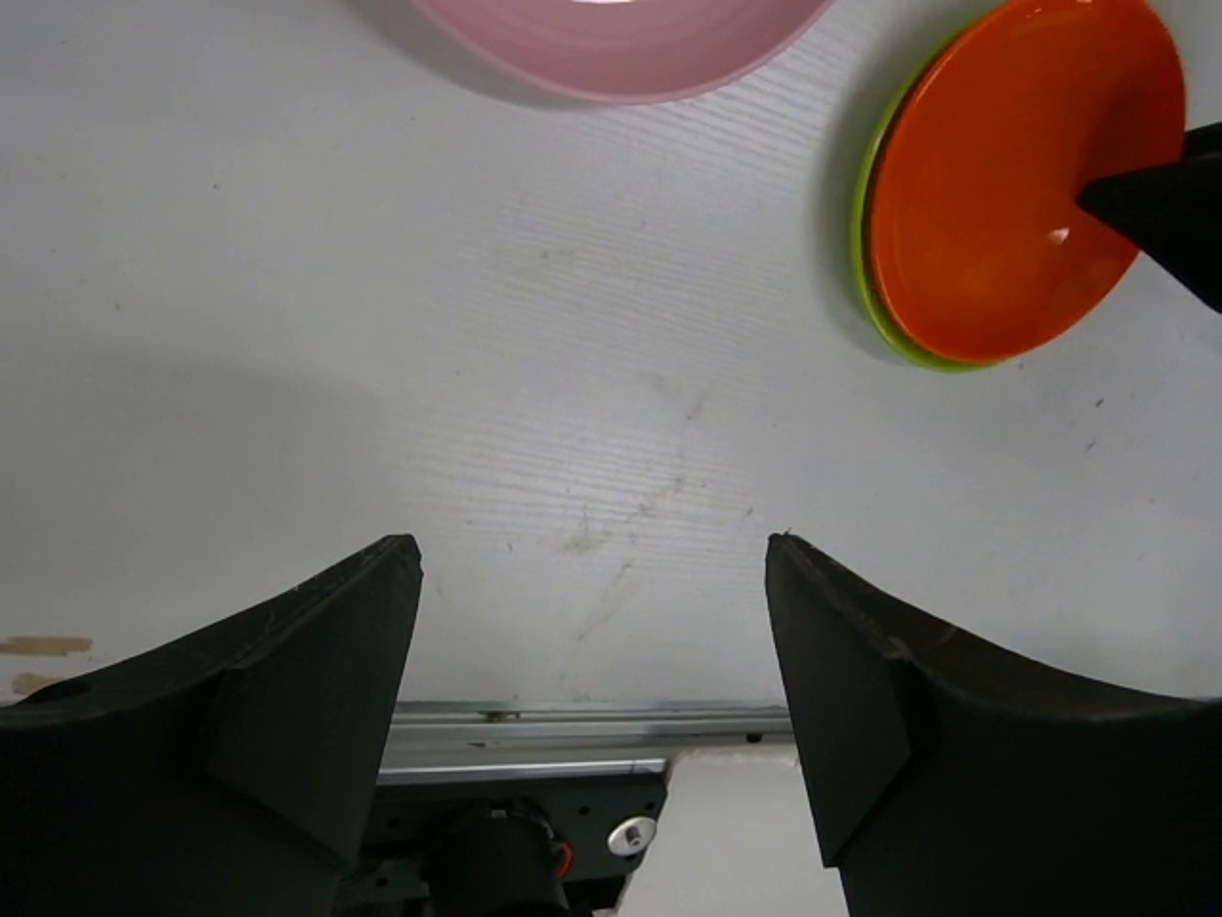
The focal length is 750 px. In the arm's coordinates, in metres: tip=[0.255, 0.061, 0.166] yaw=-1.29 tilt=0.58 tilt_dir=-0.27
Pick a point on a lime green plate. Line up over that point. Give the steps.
Lime green plate: pixel (860, 251)
Where the gripper would land: (470, 358)
Offset right in the picture ≈ 0.162 m
Offset up in the picture ≈ 0.034 m
Picture right, in the arm's axes = (cos(yaw), sin(yaw)) = (cos(-1.29), sin(-1.29)) = (0.277, -0.961)
Picture up, in the arm's axes = (-sin(yaw), cos(yaw)) = (0.961, 0.277)
Move = offset right × picture right + offset up × picture up = 0.162 × (0.277, -0.961) + 0.034 × (0.961, 0.277) = (0.078, -0.146) m
Target = tip + move = (0.255, 0.061) + (0.078, -0.146) = (0.333, -0.085) m
Distance to move = √(0.078² + (-0.146)²) = 0.166 m
Lined up to begin with (within 0.02 m)? 0.166 ≥ 0.02, so no
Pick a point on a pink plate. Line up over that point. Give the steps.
Pink plate: pixel (611, 39)
Where the gripper would land: (470, 358)
Offset right in the picture ≈ 0.054 m
Offset up in the picture ≈ 0.108 m
Picture right, in the arm's axes = (cos(yaw), sin(yaw)) = (cos(-1.29), sin(-1.29)) = (0.277, -0.961)
Picture up, in the arm's axes = (-sin(yaw), cos(yaw)) = (0.961, 0.277)
Move = offset right × picture right + offset up × picture up = 0.054 × (0.277, -0.961) + 0.108 × (0.961, 0.277) = (0.119, -0.022) m
Target = tip + move = (0.255, 0.061) + (0.119, -0.022) = (0.374, 0.039) m
Distance to move = √(0.119² + (-0.022)²) = 0.121 m
Lined up to begin with (within 0.02 m)? 0.121 ≥ 0.02, so no
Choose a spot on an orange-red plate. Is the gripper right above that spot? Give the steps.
Orange-red plate: pixel (1022, 172)
Where the gripper would land: (470, 358)
Offset right in the picture ≈ 0.245 m
Offset up in the picture ≈ 0.063 m
Picture right, in the arm's axes = (cos(yaw), sin(yaw)) = (cos(-1.29), sin(-1.29)) = (0.277, -0.961)
Picture up, in the arm's axes = (-sin(yaw), cos(yaw)) = (0.961, 0.277)
Move = offset right × picture right + offset up × picture up = 0.245 × (0.277, -0.961) + 0.063 × (0.961, 0.277) = (0.128, -0.218) m
Target = tip + move = (0.255, 0.061) + (0.128, -0.218) = (0.383, -0.157) m
Distance to move = √(0.128² + (-0.218)²) = 0.253 m
Lined up (within 0.02 m)? 0.253 ≥ 0.02, so no
